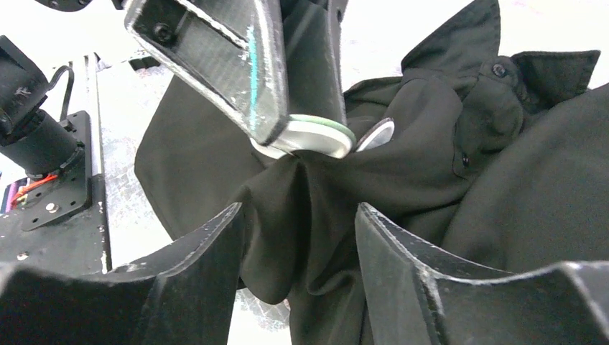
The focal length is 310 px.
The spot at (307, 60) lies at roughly 6in from the camera.
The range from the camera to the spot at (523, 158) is 8in.
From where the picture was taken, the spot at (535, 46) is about 15in away.
